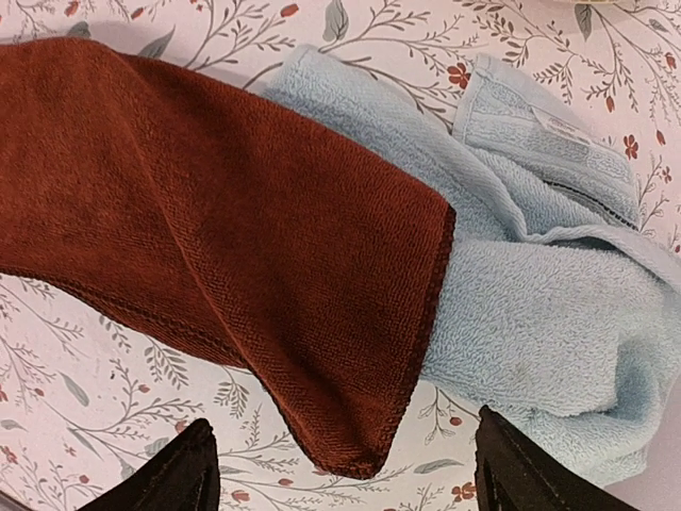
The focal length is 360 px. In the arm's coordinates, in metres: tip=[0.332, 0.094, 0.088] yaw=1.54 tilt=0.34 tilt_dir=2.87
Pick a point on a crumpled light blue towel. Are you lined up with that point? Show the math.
Crumpled light blue towel: at (542, 309)
Spot straight below the gripper: (339, 393)
Offset right in the image: about 0.074 m
Offset up in the image: about 0.028 m
Image right, in the arm's axes = (cos(yaw), sin(yaw)) = (cos(1.54), sin(1.54)) = (0.031, 1.000)
Image up, in the arm's axes = (-sin(yaw), cos(yaw)) = (-1.000, 0.031)
Move = offset right * image right + offset up * image up = 0.074 * (0.031, 1.000) + 0.028 * (-1.000, 0.031) = (-0.026, 0.075) m
New position = tip + move = (0.332, 0.094) + (-0.026, 0.075) = (0.306, 0.169) m
Distance to move = sqrt((-0.026)^2 + 0.075^2) = 0.079 m
Lined up (within 0.02 m)? 0.079 >= 0.02, so no
